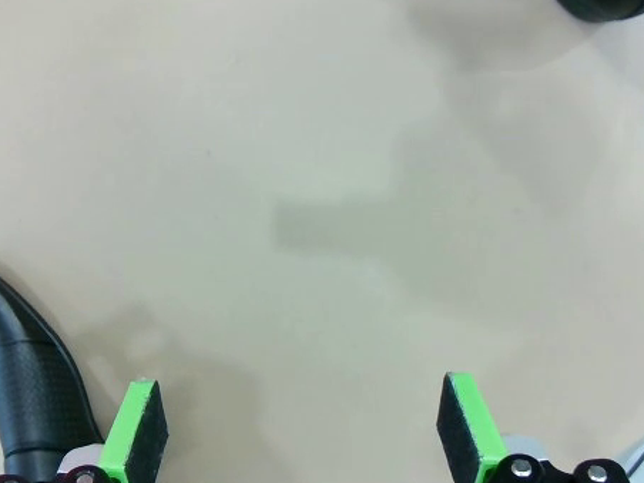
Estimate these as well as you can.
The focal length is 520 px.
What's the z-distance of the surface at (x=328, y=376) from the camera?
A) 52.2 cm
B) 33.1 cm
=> B
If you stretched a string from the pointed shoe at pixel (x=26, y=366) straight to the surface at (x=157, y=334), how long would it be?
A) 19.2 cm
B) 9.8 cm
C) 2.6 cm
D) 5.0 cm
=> B
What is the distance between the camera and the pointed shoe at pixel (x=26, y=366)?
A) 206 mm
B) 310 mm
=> B
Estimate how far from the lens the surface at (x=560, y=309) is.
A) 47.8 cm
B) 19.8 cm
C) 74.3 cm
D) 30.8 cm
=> D
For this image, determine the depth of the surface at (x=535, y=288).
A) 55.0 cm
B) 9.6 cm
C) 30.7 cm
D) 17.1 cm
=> C
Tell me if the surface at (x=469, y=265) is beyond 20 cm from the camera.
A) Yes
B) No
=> A
